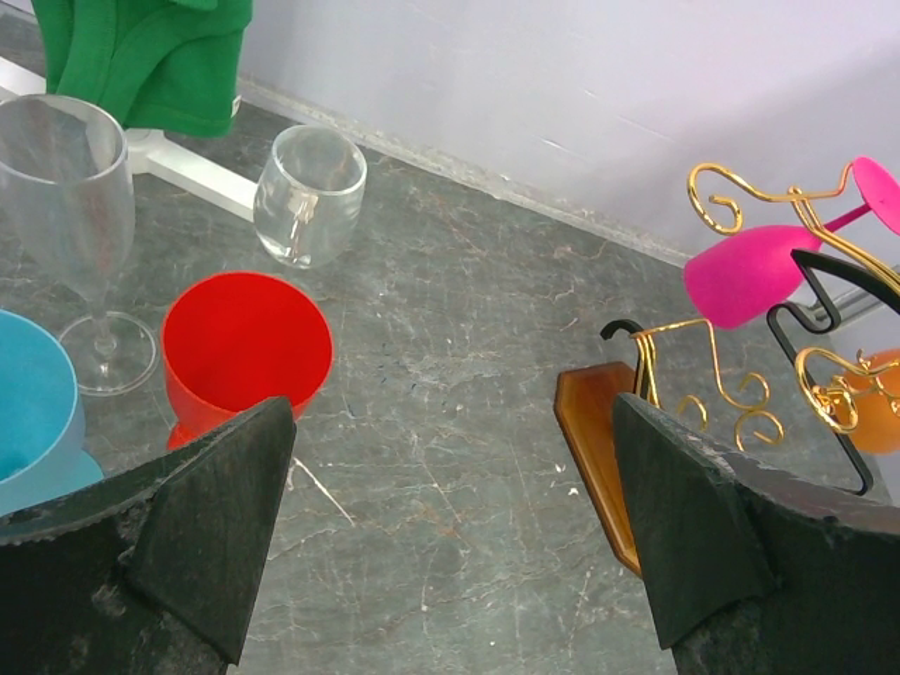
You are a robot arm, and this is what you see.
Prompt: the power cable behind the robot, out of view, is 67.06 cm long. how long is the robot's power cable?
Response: the power cable is 67.06 cm long.

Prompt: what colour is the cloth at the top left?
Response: green

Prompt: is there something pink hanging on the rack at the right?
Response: yes, there is

Prompt: How far left/right must the TCP travel to sit in line with the blue cup near (28, 408)?
Response: Left: 22.4 cm.

Prompt: What's the spacing between the jaw tips and the red cup near (248, 345)?
Response: 23.0 cm.

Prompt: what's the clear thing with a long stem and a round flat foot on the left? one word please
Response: glass

Prompt: What is the forward (approach-axis) distance from the jaw tips to the blue cup near (28, 408)?
Response: 7.5 cm.

